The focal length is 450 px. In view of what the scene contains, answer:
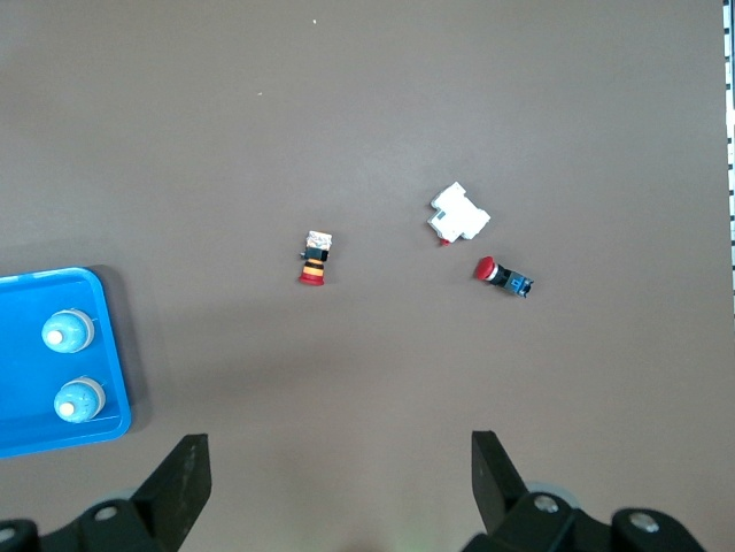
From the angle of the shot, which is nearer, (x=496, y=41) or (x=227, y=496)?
(x=496, y=41)

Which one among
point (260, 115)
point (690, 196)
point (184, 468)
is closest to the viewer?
point (184, 468)

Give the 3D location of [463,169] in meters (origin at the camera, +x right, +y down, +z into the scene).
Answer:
(0.139, -0.161, 0.661)

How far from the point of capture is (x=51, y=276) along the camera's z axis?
616mm

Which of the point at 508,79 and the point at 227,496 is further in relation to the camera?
the point at 227,496

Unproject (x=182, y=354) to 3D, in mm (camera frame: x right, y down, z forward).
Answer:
(-289, 118, 679)

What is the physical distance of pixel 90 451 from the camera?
0.694 meters

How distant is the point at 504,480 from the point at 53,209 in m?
0.740

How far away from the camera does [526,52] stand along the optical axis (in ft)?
2.109

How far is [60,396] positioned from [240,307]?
0.288 metres

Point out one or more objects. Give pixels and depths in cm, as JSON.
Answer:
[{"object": "tray", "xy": [30, 344], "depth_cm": 66.2}]

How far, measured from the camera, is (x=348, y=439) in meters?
0.709

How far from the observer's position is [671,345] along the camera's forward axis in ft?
2.335

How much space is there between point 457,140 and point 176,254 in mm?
450

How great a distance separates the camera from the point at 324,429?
0.705 m

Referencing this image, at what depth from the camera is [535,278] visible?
68.8cm

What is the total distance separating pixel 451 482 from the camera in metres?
0.727

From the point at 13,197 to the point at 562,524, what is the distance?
2.614 ft
